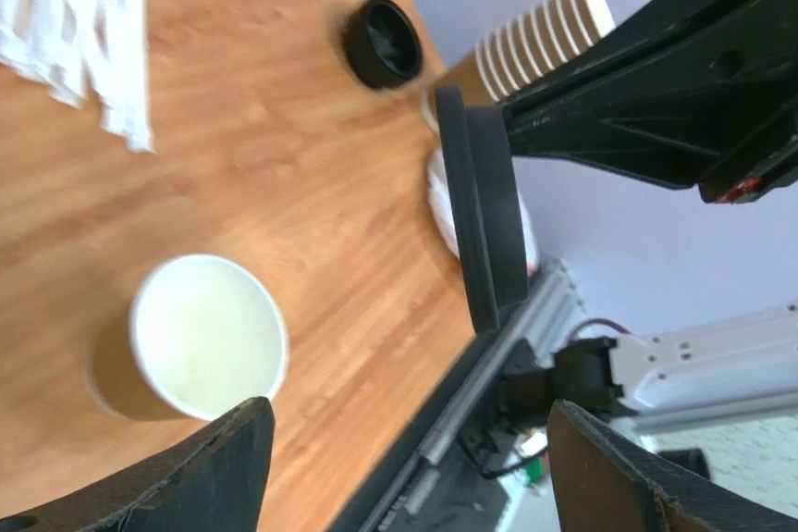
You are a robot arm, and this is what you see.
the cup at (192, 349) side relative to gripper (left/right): left
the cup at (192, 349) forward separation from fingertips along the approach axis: 0.148 meters
